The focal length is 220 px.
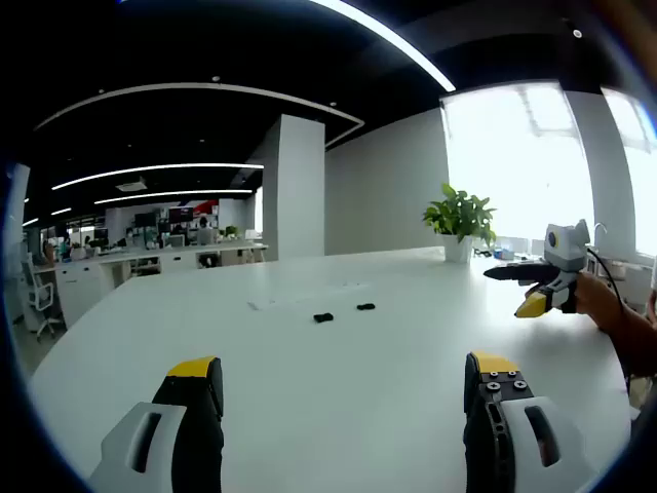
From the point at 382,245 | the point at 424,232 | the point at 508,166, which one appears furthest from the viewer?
the point at 382,245

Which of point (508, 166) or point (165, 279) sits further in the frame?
point (508, 166)

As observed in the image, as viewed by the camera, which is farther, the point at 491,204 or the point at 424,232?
the point at 424,232

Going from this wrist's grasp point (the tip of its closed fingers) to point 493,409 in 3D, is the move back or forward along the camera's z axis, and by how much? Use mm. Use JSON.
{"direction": "back", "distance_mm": 76}

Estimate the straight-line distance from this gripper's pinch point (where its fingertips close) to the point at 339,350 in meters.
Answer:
0.140

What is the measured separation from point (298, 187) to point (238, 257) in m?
2.382

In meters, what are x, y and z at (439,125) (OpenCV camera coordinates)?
(1.250, -1.649, 2.112)

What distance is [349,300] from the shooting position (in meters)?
0.438

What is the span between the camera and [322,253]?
3018 millimetres

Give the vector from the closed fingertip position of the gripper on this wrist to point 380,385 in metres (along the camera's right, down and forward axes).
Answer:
(0.042, 0.071, 0.057)

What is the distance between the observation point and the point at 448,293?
460 mm

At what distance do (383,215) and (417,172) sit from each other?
78.5 cm

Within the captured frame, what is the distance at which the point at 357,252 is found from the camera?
342.7cm

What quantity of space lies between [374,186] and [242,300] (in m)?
2.943

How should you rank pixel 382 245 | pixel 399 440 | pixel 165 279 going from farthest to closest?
pixel 382 245 → pixel 165 279 → pixel 399 440

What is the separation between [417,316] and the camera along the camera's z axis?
34.3cm

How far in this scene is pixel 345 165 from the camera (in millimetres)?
3449

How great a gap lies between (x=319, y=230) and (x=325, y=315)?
2.659 meters

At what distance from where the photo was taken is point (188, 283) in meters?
0.546

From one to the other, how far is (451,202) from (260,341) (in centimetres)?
94.3

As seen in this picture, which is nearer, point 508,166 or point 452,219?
point 452,219

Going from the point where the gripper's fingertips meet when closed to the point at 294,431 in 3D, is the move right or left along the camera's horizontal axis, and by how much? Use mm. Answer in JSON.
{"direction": "left", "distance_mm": 31}

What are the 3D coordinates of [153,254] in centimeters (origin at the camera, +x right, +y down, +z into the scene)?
(-189.2, -5.0, 162.0)

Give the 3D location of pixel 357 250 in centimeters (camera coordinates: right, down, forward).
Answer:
(29.8, -14.1, 342.5)

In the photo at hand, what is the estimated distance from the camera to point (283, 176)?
8.297 feet

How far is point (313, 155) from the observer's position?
8.962 feet

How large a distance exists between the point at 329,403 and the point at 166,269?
2206 mm
